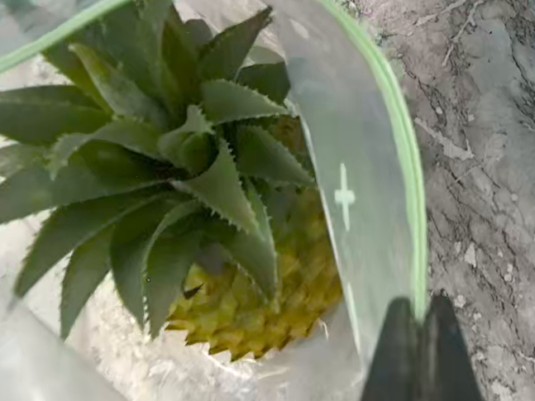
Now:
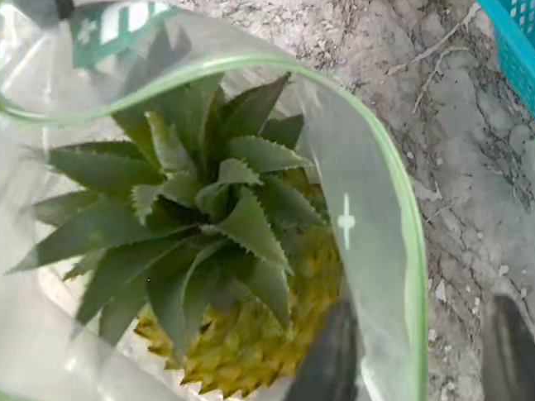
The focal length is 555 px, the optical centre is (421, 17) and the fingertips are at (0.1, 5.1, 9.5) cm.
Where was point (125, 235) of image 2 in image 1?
[76, 191]
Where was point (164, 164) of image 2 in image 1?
[116, 110]
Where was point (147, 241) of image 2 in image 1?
[104, 197]
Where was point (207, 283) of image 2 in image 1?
[187, 244]
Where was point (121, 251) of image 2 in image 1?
[73, 210]
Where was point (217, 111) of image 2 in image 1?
[189, 51]
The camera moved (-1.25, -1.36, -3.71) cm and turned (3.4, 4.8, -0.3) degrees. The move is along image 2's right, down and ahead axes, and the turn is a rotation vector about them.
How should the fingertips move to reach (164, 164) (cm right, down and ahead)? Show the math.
Match in image 1: (116, 110)
Lens distortion: small
Without the rotation = (116, 110) rotated by (-3.4, -4.8, 0.3) degrees = (47, 148)
Disparity in x = 47 - 164 = -117 px
Pixels from centre = 47 - 421 = -374 px
Depth = (focal length · move right - pixels from centre · move ahead) / disparity = (555 · (-1.25) - (-374) · (-3.71)) / (-117) = (-693.75 - 1387.54) / (-117) = -2081.29 / (-117) = 17.8 cm
Right of the camera ≈ -8.3 cm
Down from the camera ≈ 4.4 cm
From the fingertips = (right, down, depth) - fingertips = (-8.3, 4.4, 17.8) - (0.1, 5.1, 9.5) = (-8.4, -0.7, 8.3) cm
Is that point where the fingertips would close? no
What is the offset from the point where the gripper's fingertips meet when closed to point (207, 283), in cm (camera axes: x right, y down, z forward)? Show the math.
Match in image 1: (187, 244)
Lens distortion: small
Without the rotation = (187, 244) rotated by (-3.4, -4.8, 0.3) degrees = (121, 292)
Disparity in x = 121 - 207 = -86 px
Pixels from centre = 121 - 421 = -300 px
Depth = (focal length · move right - pixels from centre · move ahead) / disparity = (555 · (-1.25) - (-300) · (-3.71)) / (-86) = (-693.75 - 1113) / (-86) = -1806.75 / (-86) = 21.0 cm
Right of the camera ≈ -8.1 cm
Down from the camera ≈ 9.3 cm
From the fingertips = (right, down, depth) - fingertips = (-8.1, 9.3, 21.0) - (0.1, 5.1, 9.5) = (-8.2, 4.2, 11.5) cm
Is that point where the fingertips would close? no
